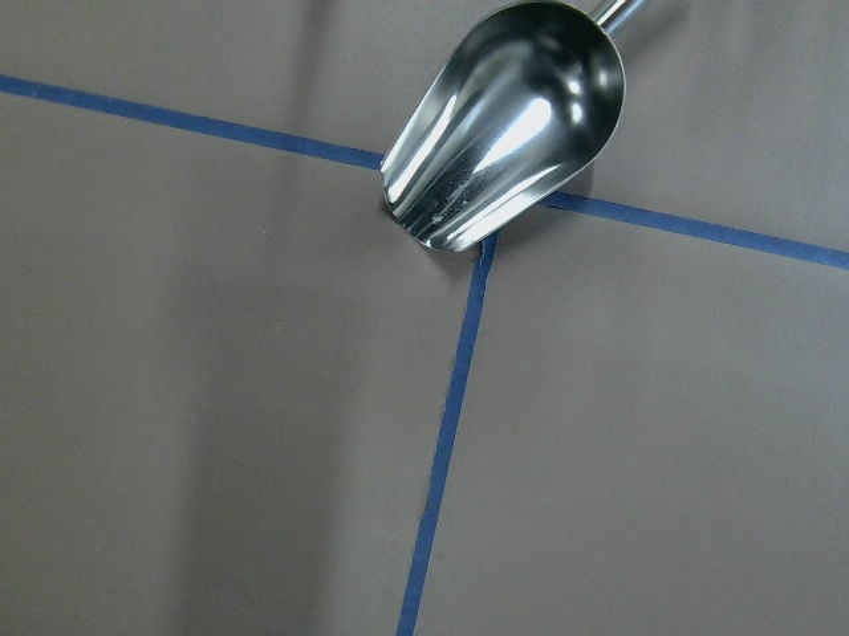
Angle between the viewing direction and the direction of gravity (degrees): 0°
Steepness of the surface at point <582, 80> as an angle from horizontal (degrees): 33°
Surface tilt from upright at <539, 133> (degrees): 84°
